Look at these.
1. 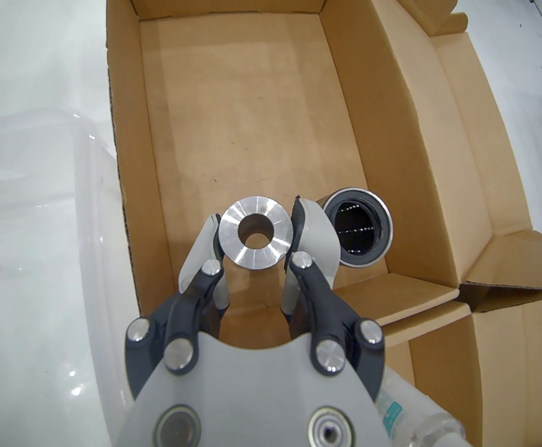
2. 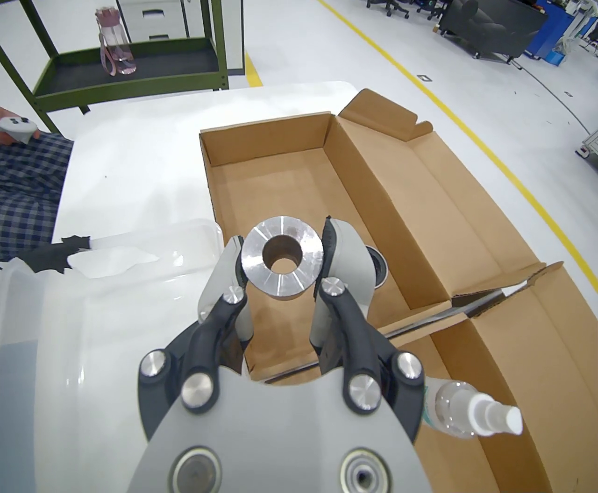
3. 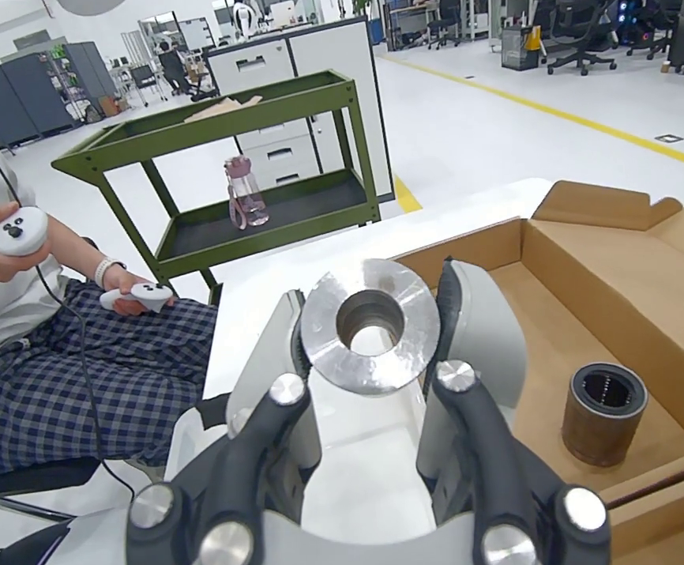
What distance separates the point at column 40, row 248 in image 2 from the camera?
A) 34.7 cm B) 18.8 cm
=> B
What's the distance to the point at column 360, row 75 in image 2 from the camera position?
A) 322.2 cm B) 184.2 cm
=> B
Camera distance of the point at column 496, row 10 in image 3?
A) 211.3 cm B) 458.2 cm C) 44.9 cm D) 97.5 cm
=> B
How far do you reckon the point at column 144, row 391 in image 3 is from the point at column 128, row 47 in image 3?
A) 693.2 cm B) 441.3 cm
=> A
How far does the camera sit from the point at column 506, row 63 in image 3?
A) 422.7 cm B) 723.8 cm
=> A
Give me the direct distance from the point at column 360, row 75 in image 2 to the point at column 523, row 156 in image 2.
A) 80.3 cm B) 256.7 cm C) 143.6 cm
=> C
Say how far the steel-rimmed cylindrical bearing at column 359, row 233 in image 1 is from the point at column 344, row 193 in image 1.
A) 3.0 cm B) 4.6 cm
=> A
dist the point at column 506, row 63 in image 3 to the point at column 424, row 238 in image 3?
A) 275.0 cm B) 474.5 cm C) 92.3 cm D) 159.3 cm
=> B
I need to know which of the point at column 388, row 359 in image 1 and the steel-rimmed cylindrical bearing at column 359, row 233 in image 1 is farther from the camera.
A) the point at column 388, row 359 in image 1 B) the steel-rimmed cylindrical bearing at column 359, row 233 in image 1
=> A
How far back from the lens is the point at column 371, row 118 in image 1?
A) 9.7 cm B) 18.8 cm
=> B
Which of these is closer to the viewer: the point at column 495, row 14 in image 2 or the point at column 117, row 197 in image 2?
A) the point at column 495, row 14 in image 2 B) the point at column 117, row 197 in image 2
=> B
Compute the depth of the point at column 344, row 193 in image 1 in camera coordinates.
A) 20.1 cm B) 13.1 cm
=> B
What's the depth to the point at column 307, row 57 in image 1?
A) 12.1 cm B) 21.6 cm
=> B
